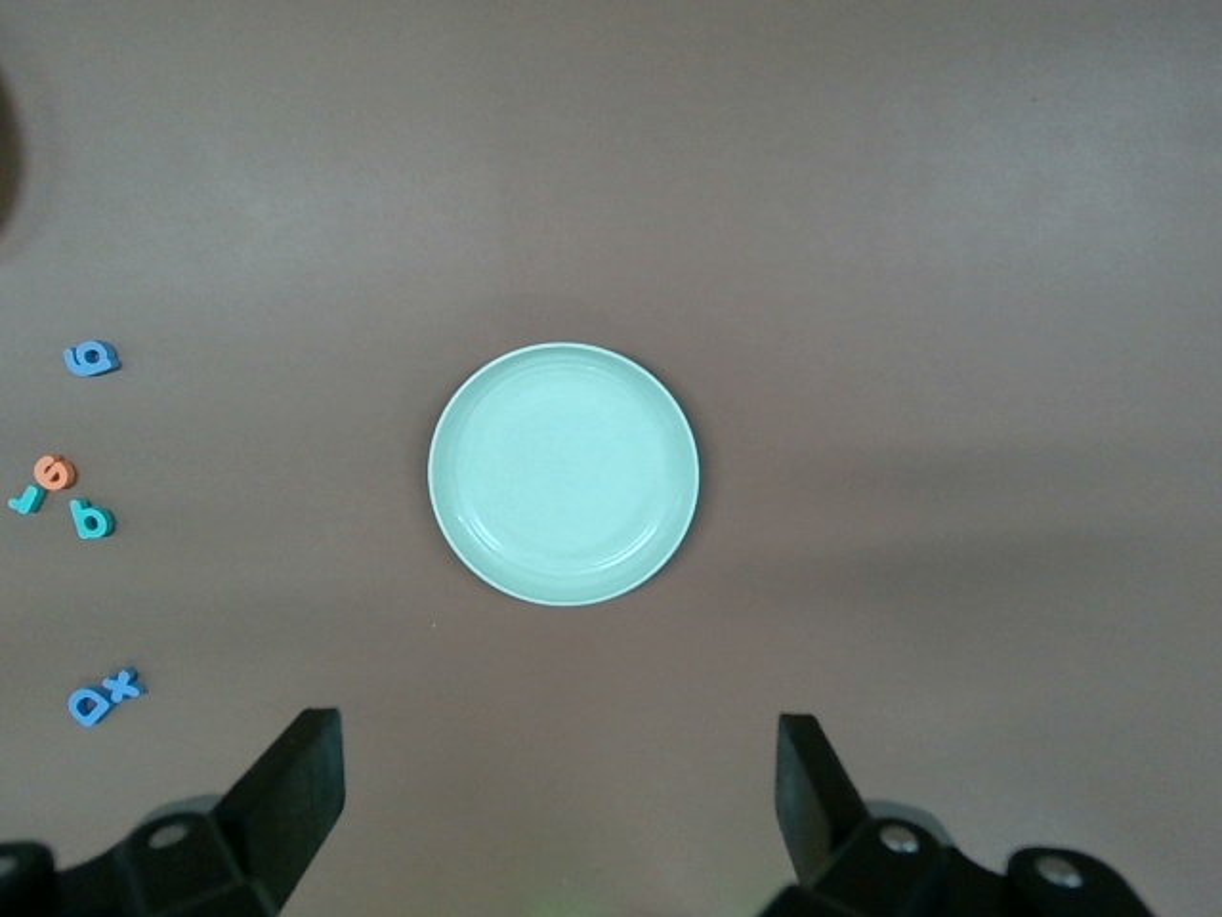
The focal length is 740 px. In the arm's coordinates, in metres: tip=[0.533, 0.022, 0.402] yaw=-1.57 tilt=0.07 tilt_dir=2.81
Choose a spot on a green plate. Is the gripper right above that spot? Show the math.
Green plate: at (562, 457)
Going straight down, the gripper lands at: (607, 445)
Error right in the picture ≈ -0.035 m
Error up in the picture ≈ -0.008 m
Picture right, in the arm's axes = (cos(yaw), sin(yaw)) = (cos(-1.57), sin(-1.57)) = (0.001, -1.000)
Picture up, in the arm's axes = (-sin(yaw), cos(yaw)) = (1.000, 0.001)
Move = error right * picture right + error up * picture up = -0.035 * (0.001, -1.000) + (-0.008) * (1.000, 0.001) = (-0.008, 0.035) m
Goal = tip + move = (0.533, 0.022) + (-0.008, 0.035) = (0.525, 0.057) m
Length of the move = sqrt((-0.008)^2 + 0.035^2) = 0.036 m
Lined up (within 0.02 m)? 0.036 >= 0.02, so no
